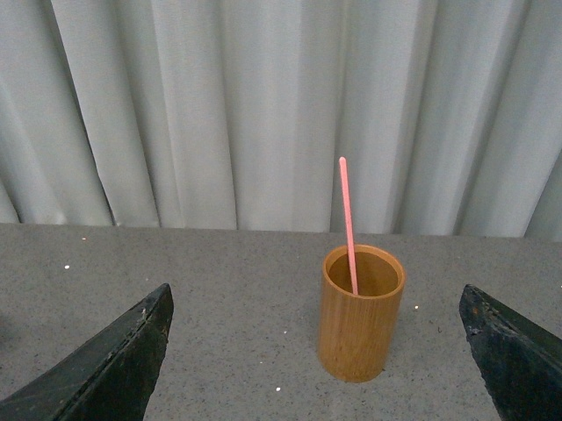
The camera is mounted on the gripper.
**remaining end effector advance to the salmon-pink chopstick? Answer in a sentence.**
Projected onto the approach axis, the distance from the fingertips to the salmon-pink chopstick comes to 273mm.

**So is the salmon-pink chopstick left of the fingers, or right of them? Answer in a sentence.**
From the hand's current position, the salmon-pink chopstick is to the right.

